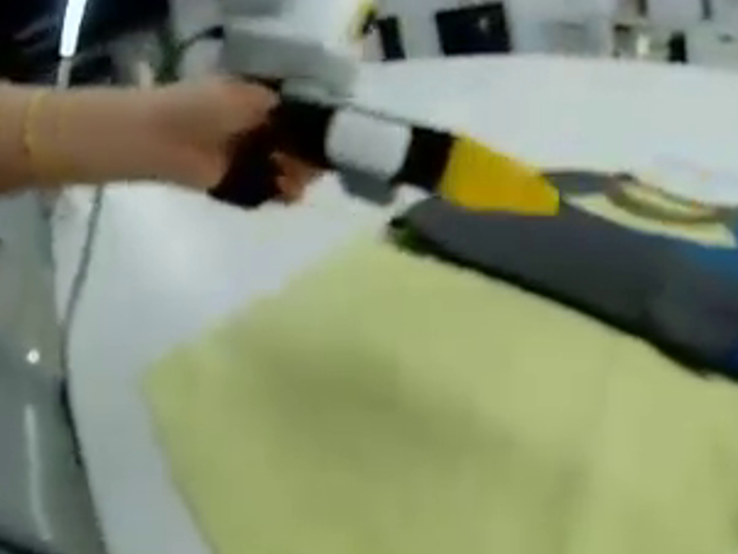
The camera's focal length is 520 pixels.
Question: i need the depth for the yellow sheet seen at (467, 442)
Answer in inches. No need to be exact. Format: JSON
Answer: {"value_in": 9}

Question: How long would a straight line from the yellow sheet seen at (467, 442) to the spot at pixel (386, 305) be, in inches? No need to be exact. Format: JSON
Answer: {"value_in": 6}

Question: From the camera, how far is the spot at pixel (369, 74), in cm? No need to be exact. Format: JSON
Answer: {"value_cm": 157}

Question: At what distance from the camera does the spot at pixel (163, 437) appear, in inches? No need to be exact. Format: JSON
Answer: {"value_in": 12}

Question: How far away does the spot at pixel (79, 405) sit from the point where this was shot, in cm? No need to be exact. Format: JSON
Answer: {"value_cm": 37}

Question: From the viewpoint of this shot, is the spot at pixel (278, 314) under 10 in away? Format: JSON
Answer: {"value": false}

